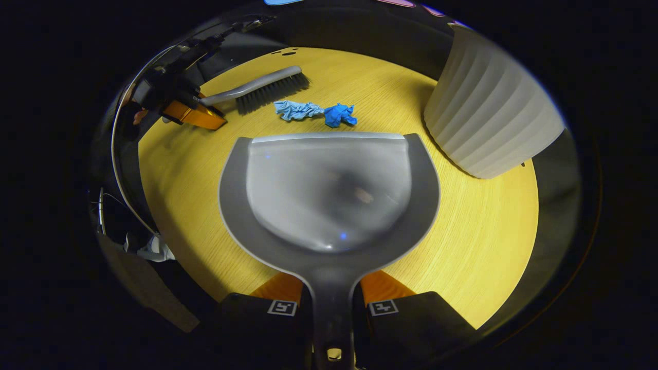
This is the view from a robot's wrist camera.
What's the camera depth reading for the grey plastic dustpan seen at 329,195 (millimeters)? Just the number.
166
What's the camera depth reading for the surface at 278,108 (millimeters)? Just the number.
203
What's the camera depth reading for the surface at 318,276 (millimeters)? Just the number.
104
What's the camera depth reading for the surface at 277,176 (millimeters)? Just the number.
171
What's the camera depth reading for the surface at 424,247 (millimeters)? Just the number.
166
What's the camera depth reading for the surface at 415,230 (millimeters)? Just the number.
125
Work out which of the surface at 465,167 and the surface at 392,76 is closer to the camera.
surface at 465,167
